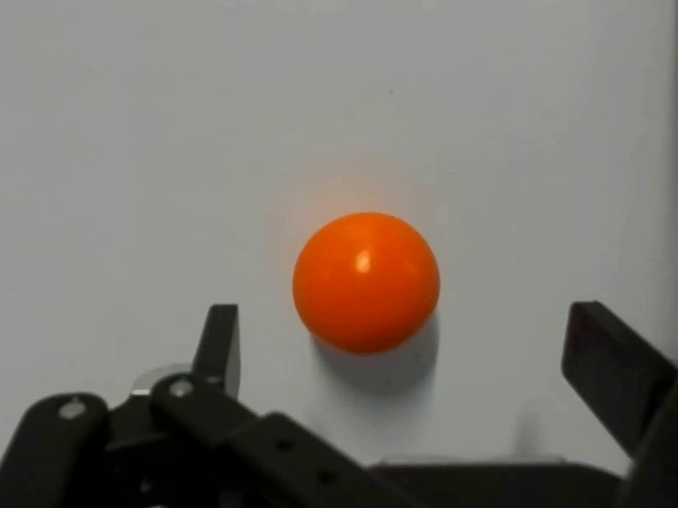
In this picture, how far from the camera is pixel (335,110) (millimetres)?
Roughly 215 mm
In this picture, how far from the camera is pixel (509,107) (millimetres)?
Roughly 219 mm
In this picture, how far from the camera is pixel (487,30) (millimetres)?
Roughly 206 mm
